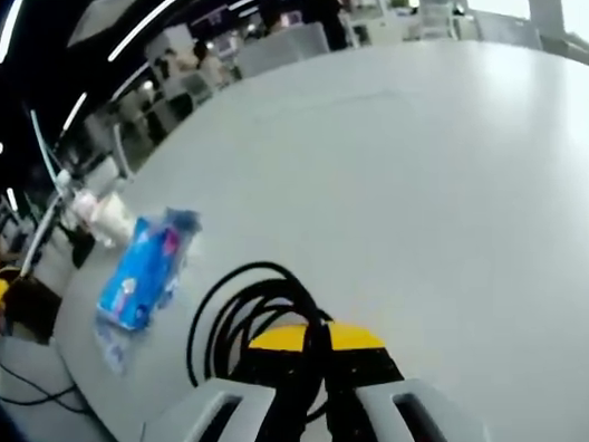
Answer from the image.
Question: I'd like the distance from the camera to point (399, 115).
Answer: 11.2 inches

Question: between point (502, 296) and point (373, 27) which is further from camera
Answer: point (373, 27)

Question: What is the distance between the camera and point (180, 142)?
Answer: 23.5 inches

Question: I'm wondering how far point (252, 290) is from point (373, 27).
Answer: 125.6 inches

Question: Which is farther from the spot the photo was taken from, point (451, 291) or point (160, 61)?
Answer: point (160, 61)

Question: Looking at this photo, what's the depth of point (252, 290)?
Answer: 6.6 inches

